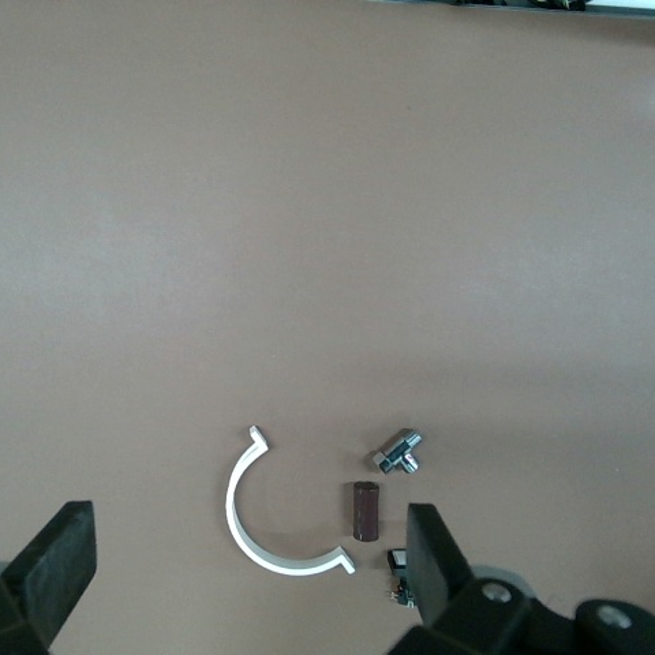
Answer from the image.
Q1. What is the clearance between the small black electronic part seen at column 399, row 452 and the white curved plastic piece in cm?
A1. About 9.3 cm

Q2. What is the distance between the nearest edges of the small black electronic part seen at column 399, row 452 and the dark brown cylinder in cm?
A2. About 1.6 cm

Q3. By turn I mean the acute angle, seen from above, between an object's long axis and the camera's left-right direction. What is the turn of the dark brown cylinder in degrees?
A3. About 90 degrees

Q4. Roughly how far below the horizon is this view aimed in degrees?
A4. About 83 degrees

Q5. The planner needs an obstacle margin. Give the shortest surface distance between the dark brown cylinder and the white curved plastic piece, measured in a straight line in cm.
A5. About 1.9 cm

